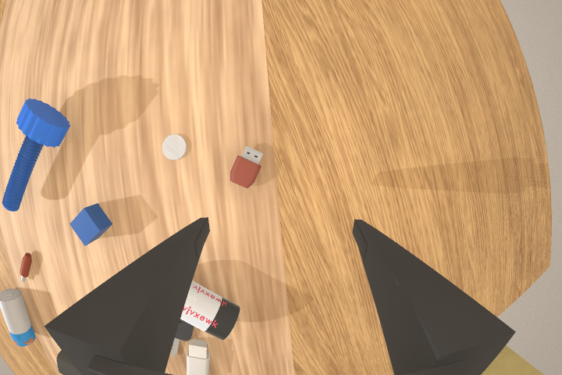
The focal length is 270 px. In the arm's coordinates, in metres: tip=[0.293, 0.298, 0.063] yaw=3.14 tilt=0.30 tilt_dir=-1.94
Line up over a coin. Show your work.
Coin: pixel (174, 147)
Where the gripper would land: (272, 205)
Offset right in the image ≈ -0.077 m
Offset up in the image ≈ 0.046 m
Image right, in the arm's axes = (cos(yaw), sin(yaw)) = (cos(3.14), sin(3.14)) = (-1.000, 0.002)
Image up, in the arm's axes = (-sin(yaw), cos(yaw)) = (-0.002, -1.000)
Move = offset right * image right + offset up * image up = -0.077 * (-1.000, 0.002) + 0.046 * (-0.002, -1.000) = (0.077, -0.046) m
Goal = tip + move = (0.293, 0.298) + (0.077, -0.046) = (0.370, 0.252) m
Length of the move = sqrt(0.077^2 + (-0.046)^2) = 0.090 m
Already lined up (within 0.02 m)? 0.090 >= 0.02, so no
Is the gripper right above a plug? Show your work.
Plug: pixel (246, 167)
Where the gripper would land: (272, 205)
Offset right in the image ≈ -0.021 m
Offset up in the image ≈ 0.030 m
Image right, in the arm's axes = (cos(yaw), sin(yaw)) = (cos(3.14), sin(3.14)) = (-1.000, 0.002)
Image up, in the arm's axes = (-sin(yaw), cos(yaw)) = (-0.002, -1.000)
Move = offset right * image right + offset up * image up = -0.021 * (-1.000, 0.002) + 0.030 * (-0.002, -1.000) = (0.021, -0.030) m
Goal = tip + move = (0.293, 0.298) + (0.021, -0.030) = (0.314, 0.268) m
Length of the move = sqrt(0.021^2 + (-0.030)^2) = 0.037 m
Lined up (within 0.02 m)? 0.037 >= 0.02, so no
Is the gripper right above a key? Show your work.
Key: pixel (182, 335)
Where the gripper would land: (272, 205)
Offset right in the image ≈ -0.084 m
Offset up in the image ≈ -0.122 m
Image right, in the arm's axes = (cos(yaw), sin(yaw)) = (cos(3.14), sin(3.14)) = (-1.000, 0.002)
Image up, in the arm's axes = (-sin(yaw), cos(yaw)) = (-0.002, -1.000)
Move = offset right * image right + offset up * image up = -0.084 * (-1.000, 0.002) + (-0.122) * (-0.002, -1.000) = (0.084, 0.122) m
Goal = tip + move = (0.293, 0.298) + (0.084, 0.122) = (0.377, 0.420) m
Length of the move = sqrt(0.084^2 + 0.122^2) = 0.148 m
Lined up (within 0.02 m)? 0.148 >= 0.02, so no
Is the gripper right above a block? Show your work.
Block: pixel (90, 223)
Where the gripper would land: (272, 205)
Offset right in the image ≈ -0.146 m
Offset up in the image ≈ -0.012 m
Image right, in the arm's axes = (cos(yaw), sin(yaw)) = (cos(3.14), sin(3.14)) = (-1.000, 0.002)
Image up, in the arm's axes = (-sin(yaw), cos(yaw)) = (-0.002, -1.000)
Move = offset right * image right + offset up * image up = -0.146 * (-1.000, 0.002) + (-0.012) * (-0.002, -1.000) = (0.146, 0.012) m
Goal = tip + move = (0.293, 0.298) + (0.146, 0.012) = (0.439, 0.310) m
Length of the move = sqrt(0.146^2 + 0.012^2) = 0.146 m
Lined up (within 0.02 m)? 0.146 >= 0.02, so no
